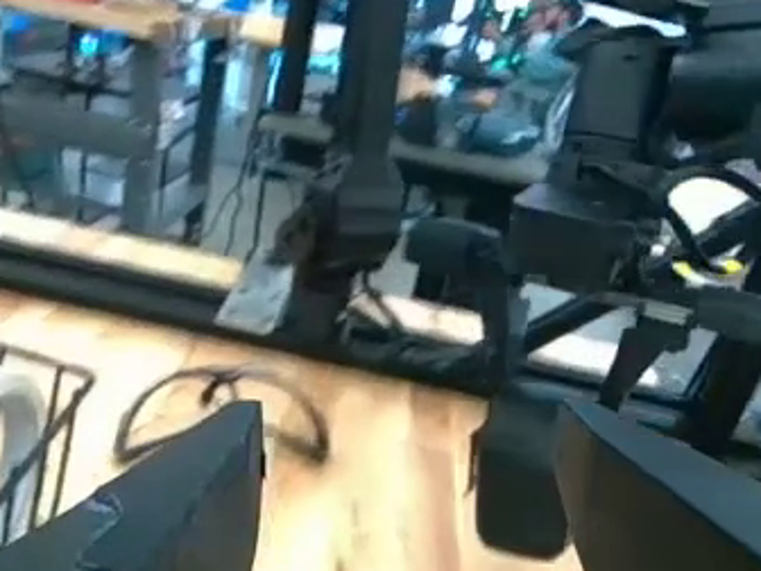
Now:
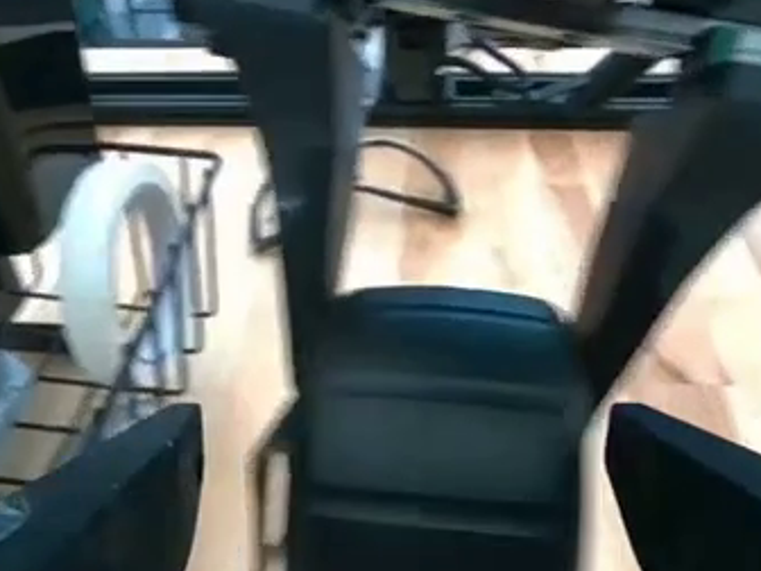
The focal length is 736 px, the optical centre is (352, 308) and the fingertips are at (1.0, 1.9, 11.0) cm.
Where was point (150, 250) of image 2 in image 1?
[0, 453]
